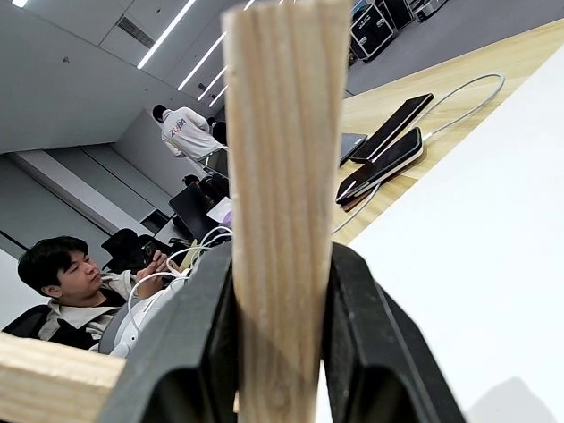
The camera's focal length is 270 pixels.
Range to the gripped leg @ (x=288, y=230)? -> About 6.5 centimetres.
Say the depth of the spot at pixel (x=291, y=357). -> About 6.9 centimetres.
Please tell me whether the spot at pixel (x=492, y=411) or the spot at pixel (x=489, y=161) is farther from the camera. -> The spot at pixel (x=489, y=161).
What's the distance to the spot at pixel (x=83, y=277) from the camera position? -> About 96.7 centimetres.
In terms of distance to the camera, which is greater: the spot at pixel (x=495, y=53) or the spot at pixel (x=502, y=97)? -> The spot at pixel (x=495, y=53).
